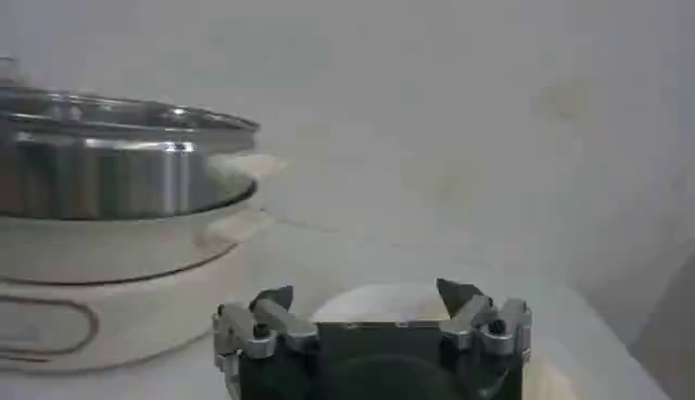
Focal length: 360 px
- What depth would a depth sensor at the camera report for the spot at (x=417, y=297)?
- 50.5cm, roughly.
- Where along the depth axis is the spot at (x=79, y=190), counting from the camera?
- Its depth is about 26.1cm.
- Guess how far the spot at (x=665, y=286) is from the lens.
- I'd say 63.2cm.
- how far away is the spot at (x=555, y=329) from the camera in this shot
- The depth is 50.2cm.
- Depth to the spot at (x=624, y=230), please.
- Depth: 61.9cm.
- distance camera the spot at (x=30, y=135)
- Looks like 24.0cm.
